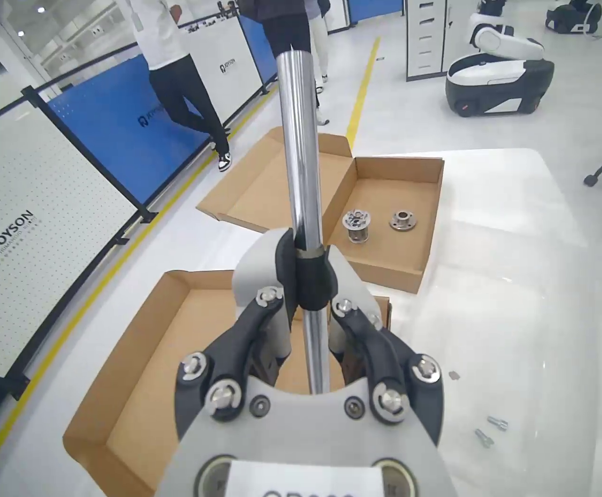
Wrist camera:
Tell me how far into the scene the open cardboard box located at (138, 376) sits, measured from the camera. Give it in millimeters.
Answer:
Maybe 413 millimeters.
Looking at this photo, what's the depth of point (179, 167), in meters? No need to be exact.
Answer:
2.18 meters, roughly.
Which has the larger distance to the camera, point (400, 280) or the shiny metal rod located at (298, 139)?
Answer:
My answer is point (400, 280).
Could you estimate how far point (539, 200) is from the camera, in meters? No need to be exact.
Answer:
0.43 meters, roughly.
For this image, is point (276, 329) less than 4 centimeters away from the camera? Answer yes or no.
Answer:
No
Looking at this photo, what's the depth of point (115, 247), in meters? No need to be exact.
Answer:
Depth: 1.83 meters.
